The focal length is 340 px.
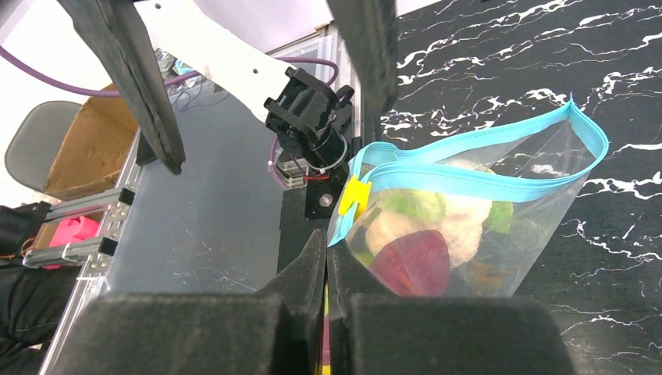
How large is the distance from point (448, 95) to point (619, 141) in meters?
0.202

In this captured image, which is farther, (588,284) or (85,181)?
(85,181)

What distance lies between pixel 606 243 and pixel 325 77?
0.474 m

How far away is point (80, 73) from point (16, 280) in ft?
3.256

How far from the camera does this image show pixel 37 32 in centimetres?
131.0

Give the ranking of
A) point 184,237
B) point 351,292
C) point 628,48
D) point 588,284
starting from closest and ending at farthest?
1. point 351,292
2. point 588,284
3. point 628,48
4. point 184,237

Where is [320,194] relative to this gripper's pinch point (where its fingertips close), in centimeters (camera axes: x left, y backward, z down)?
(1.4, -33.7, -1.3)

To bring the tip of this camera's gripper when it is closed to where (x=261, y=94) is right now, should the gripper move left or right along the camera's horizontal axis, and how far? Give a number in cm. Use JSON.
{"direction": "left", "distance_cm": 7.9}

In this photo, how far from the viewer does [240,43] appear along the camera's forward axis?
392mm

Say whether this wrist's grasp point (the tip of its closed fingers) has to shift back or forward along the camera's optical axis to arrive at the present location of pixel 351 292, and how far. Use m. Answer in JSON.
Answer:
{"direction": "back", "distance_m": 0.070}

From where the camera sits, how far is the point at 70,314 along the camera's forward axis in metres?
0.615

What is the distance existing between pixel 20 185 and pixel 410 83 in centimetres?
130.8

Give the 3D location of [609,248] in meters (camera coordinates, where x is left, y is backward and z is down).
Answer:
(-0.260, -0.313, 0.053)

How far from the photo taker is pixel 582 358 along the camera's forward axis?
287 mm

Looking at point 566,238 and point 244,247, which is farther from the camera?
point 244,247

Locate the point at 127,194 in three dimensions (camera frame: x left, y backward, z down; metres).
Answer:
(0.428, -0.704, 0.007)

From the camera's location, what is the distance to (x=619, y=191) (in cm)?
33.1

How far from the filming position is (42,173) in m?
1.134

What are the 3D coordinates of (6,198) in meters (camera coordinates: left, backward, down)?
(1.074, -1.107, 0.026)

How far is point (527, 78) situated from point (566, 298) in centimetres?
27.4

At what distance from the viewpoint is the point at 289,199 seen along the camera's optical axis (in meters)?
0.512

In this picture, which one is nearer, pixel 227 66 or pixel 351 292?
pixel 351 292

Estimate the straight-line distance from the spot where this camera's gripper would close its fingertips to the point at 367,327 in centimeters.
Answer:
11.7

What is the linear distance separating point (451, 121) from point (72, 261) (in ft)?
2.543

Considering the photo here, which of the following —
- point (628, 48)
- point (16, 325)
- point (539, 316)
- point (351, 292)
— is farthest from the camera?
point (16, 325)

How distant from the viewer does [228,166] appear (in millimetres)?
613

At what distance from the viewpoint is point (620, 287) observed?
11.70 inches
